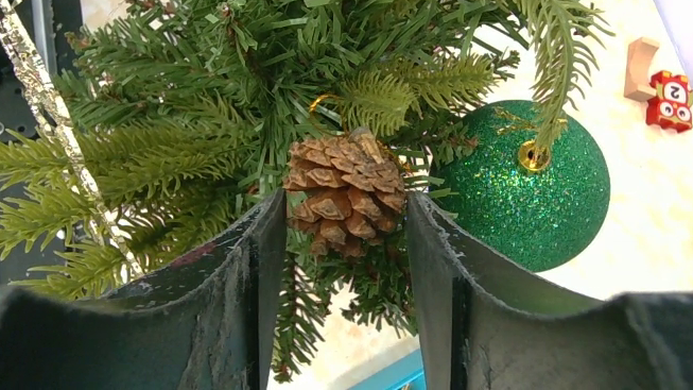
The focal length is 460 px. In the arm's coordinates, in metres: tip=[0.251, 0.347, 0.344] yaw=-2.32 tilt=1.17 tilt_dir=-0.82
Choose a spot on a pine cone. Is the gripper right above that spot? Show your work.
Pine cone: pixel (344, 172)
Going straight down, the gripper lands at: (346, 201)
Offset right in the image ≈ -0.003 m
Offset up in the image ≈ 0.006 m
Image right, in the arm's axes = (cos(yaw), sin(yaw)) = (cos(-2.32), sin(-2.32)) = (-0.681, -0.732)
Image up, in the arm's axes = (-sin(yaw), cos(yaw)) = (0.732, -0.681)
Move = offset right × image right + offset up × image up = -0.003 × (-0.681, -0.732) + 0.006 × (0.732, -0.681) = (0.006, -0.002) m
Target = tip + move = (0.251, 0.347) + (0.006, -0.002) = (0.257, 0.345) m
Length of the move = √(0.006² + (-0.002)²) = 0.006 m
Lined up (within 0.02 m)? 0.006 < 0.02, so yes
